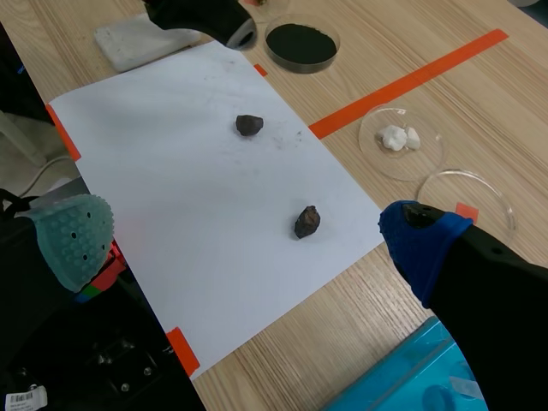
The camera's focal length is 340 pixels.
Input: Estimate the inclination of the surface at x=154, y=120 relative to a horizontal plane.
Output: 0 deg
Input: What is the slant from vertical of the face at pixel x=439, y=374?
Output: 81 deg
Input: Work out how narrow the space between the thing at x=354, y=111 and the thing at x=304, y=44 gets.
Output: 5cm
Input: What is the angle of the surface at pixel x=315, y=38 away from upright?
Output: 88 deg
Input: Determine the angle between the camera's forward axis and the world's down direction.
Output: 25 deg
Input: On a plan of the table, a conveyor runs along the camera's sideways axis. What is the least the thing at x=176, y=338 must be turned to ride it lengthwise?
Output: 55 deg
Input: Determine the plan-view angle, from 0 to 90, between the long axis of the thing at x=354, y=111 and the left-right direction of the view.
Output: 34 deg
